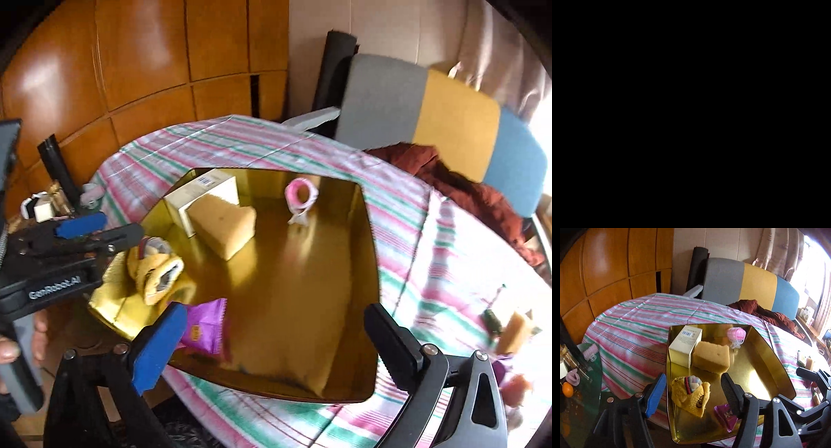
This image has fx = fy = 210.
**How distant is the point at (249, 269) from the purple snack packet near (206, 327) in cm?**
9.9 cm

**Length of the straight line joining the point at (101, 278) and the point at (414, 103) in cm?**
108.4 cm

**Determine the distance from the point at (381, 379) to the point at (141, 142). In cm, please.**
89.9 cm

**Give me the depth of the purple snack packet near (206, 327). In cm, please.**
16.6 cm

